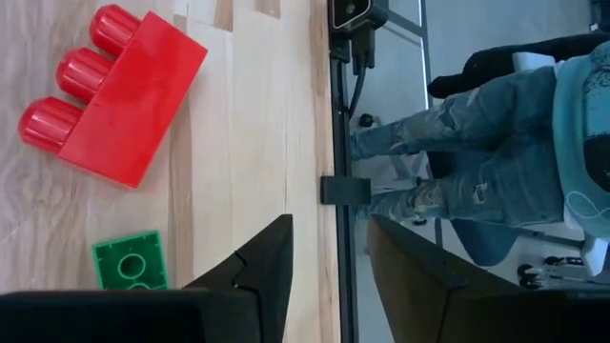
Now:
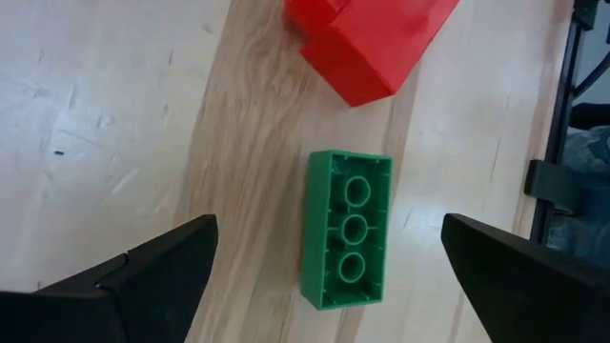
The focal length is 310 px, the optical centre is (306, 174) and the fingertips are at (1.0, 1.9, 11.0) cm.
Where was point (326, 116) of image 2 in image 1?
[106, 206]
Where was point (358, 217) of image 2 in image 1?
[139, 285]
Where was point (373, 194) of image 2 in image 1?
[148, 263]
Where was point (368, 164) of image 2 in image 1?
[137, 241]
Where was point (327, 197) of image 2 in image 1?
[100, 281]
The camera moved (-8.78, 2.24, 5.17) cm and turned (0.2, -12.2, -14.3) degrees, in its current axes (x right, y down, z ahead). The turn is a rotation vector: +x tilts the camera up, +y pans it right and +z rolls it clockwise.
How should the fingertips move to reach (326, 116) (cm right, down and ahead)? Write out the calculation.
Same point in image 1: (106, 206)
Lens distortion: small
Without the rotation = (106, 206) rotated by (-0.2, 12.2, 14.3) degrees = (187, 166)
Disparity in x = 187 − 326 = -139 px
Pixels from centre = 187 − 306 = -119 px
Depth = (focal length × move right − pixels from centre × move ahead) ÷ disparity = (310 × (-8.78) − (-119) × 5.17) ÷ (-139) = (-2721.8 − (-615.23)) ÷ (-139) = -2106.57 ÷ (-139) = 15.2 cm
Right of the camera = (x − centre x) × depth ÷ focal length = (326 − 306) × 15.2 ÷ 310 = 1.0 cm
Down from the camera = (y − centre y) × depth ÷ focal length = (116 − 174) × 15.2 ÷ 310 = -2.8 cm
Offset = (right, down, depth) − fingertips = (1.0, -2.8, 15.2) − (1.0, 1.9, 11.0) = (0.0, -4.7, 4.2) cm
Between the fingers? no
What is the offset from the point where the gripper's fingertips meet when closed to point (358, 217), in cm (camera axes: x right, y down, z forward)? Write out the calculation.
Same point in image 1: (139, 285)
Lens distortion: small
Without the rotation = (139, 285) rotated by (-0.2, 12.2, 14.3) degrees = (196, 243)
Disparity in x = 196 − 358 = -162 px
Pixels from centre = 196 − 306 = -110 px
Depth = (focal length × move right − pixels from centre × move ahead) ÷ disparity = (310 × (-8.78) − (-110) × 5.17) ÷ (-162) = (-2721.8 − (-568.7)) ÷ (-162) = -2153.1 ÷ (-162) = 13.3 cm
Right of the camera = (x − centre x) × depth ÷ focal length = (358 − 306) × 13.3 ÷ 310 = 2.2 cm
Down from the camera = (y − centre y) × depth ÷ focal length = (217 − 174) × 13.3 ÷ 310 = 1.8 cm
Offset = (right, down, depth) − fingertips = (2.2, 1.8, 13.3) − (1.0, 1.9, 11.0) = (1.2, -0.1, 2.3) cm
Between the fingers? no
